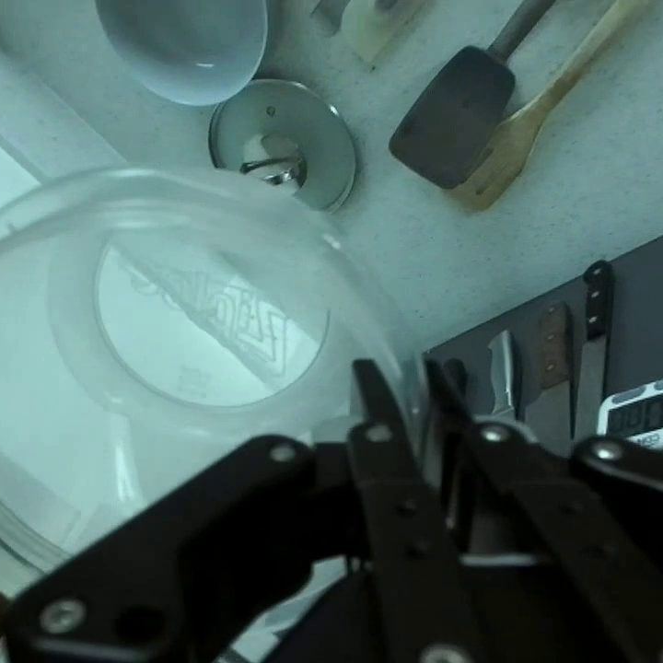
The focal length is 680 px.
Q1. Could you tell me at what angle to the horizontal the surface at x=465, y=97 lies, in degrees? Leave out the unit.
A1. 36

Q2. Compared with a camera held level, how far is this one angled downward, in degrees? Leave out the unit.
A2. 45

